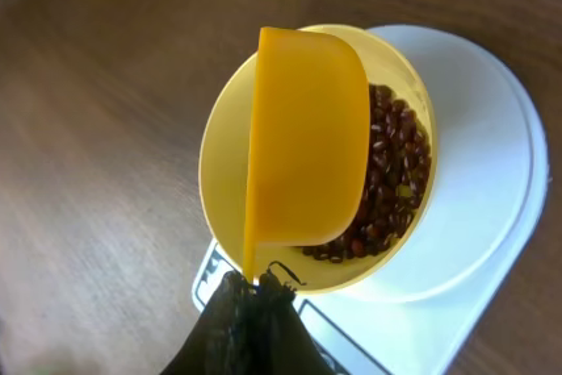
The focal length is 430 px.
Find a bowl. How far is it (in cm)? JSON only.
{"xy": [222, 176], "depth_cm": 22.8}
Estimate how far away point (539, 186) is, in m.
0.183
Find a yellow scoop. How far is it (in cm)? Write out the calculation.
Location: (309, 125)
Opposite edges: (303, 244), (315, 33)
Apparent size = sqrt((315 - 303)**2 + (244 - 33)**2) = 211 px
True size ~ 5.5 cm
Distance from the camera = focal length * true size / apparent size = 430 * 5.5 / 211 = 11.2 cm
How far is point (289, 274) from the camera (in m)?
0.194
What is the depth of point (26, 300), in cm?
44.9
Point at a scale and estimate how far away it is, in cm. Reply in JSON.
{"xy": [388, 326], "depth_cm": 20.9}
